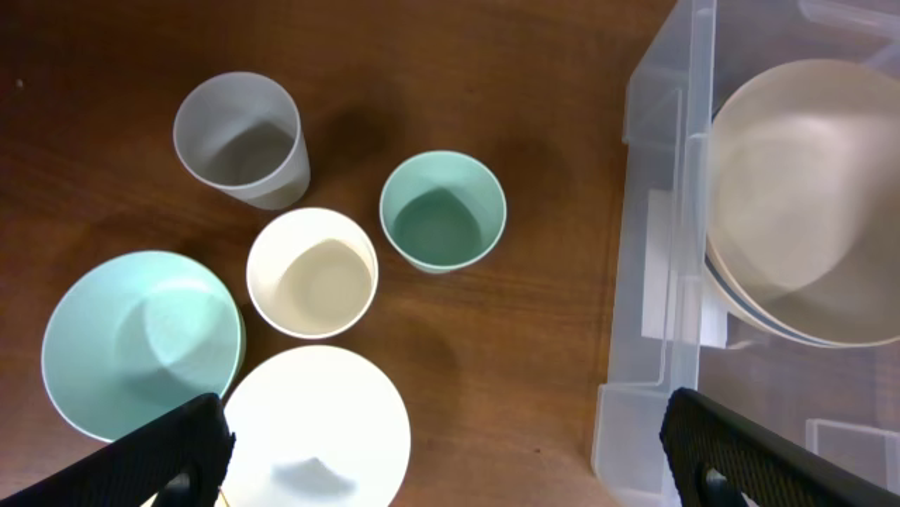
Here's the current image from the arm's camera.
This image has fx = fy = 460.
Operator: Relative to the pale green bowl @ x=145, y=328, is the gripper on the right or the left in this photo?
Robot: Right
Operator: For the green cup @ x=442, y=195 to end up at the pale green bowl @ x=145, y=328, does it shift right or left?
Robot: Left
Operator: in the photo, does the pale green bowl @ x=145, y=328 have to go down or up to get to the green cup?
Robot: Up
